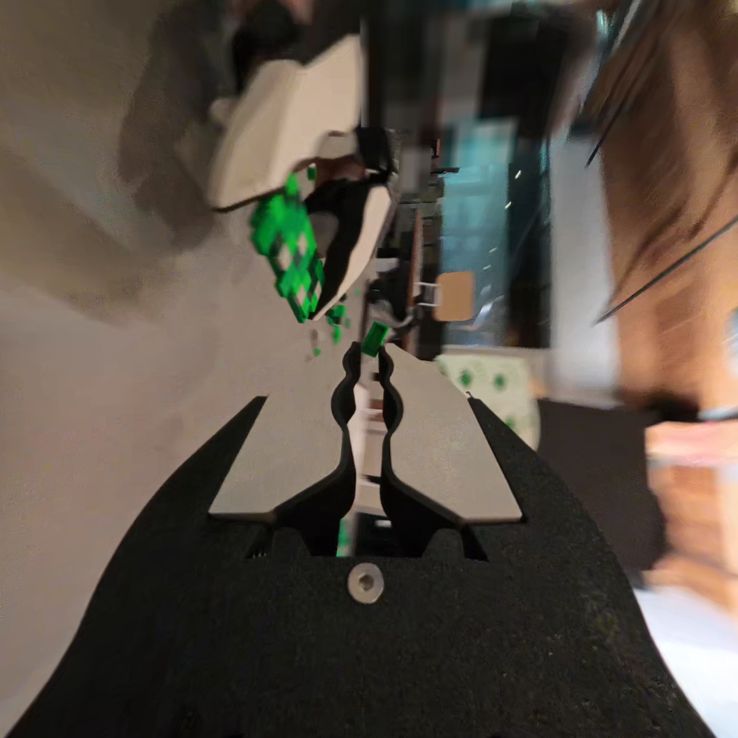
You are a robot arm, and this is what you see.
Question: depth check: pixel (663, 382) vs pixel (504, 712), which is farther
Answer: pixel (663, 382)

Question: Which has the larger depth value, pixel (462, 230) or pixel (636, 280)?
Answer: pixel (462, 230)

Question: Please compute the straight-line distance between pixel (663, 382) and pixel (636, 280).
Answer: 1309 millimeters

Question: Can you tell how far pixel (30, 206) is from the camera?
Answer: 104 millimeters

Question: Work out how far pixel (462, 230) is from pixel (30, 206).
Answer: 5228 millimeters

